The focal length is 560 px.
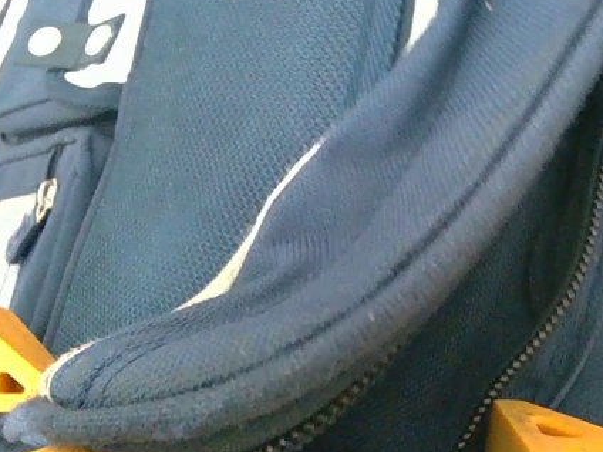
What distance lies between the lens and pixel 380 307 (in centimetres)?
6.1

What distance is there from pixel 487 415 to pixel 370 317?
42 mm

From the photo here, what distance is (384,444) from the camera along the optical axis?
91 mm

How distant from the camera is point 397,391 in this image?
0.294 feet

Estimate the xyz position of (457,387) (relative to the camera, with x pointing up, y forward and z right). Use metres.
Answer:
(-0.028, 0.093, 0.027)

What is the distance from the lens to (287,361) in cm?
6.0

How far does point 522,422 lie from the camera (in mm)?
77

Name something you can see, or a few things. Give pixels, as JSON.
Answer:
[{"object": "zipper", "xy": [576, 283]}]

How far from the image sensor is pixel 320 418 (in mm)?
68

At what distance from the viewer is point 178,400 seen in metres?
0.063

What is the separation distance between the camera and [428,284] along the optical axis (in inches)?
2.43

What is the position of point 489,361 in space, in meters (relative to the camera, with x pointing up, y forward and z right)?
(-0.024, 0.095, 0.033)
